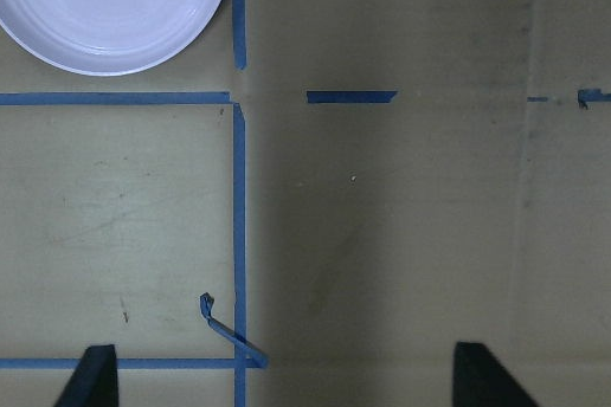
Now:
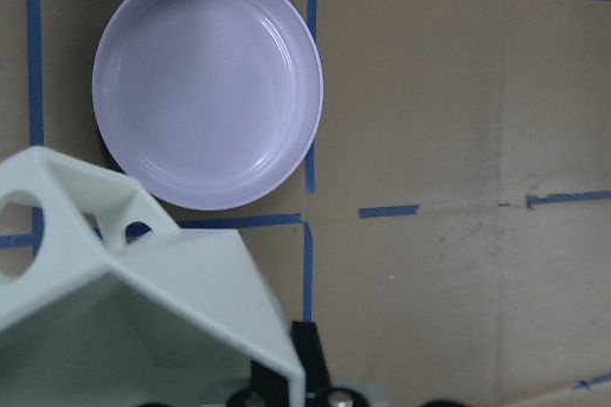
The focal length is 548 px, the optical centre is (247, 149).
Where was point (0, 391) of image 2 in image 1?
out of view
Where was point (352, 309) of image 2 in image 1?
[300, 208]
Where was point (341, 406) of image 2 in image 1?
on the gripper
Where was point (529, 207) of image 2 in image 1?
[582, 105]
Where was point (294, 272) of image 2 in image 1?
[224, 158]
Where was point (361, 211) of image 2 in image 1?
[311, 94]
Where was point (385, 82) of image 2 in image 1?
out of view
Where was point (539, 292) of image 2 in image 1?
[596, 224]
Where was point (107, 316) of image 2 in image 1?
out of view
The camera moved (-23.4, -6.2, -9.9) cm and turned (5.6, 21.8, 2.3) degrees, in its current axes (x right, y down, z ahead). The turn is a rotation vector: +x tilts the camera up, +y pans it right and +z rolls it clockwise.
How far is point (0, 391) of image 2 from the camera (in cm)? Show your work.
Same point in image 1: out of view, so can't triangulate
Depth by eye ≈ 15.2 cm
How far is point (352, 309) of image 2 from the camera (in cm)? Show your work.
Same point in image 1: (300, 208)
Lens distortion: small
Corrected for the turn = (300, 208) rotated by (-5.6, -21.8, -2.3) degrees = (90, 269)
Parallax in x = 90 − 352 = -262 px
Pixels from centre = 90 − 247 = -157 px
Depth = (focal length × move right − pixels from centre × move ahead) ÷ parallax = (548 × (-23.4) − (-157) × (-9.9)) ÷ (-262) = (-12823.2 − 1554.3) ÷ (-262) = -14377.5 ÷ (-262) = 54.9 cm
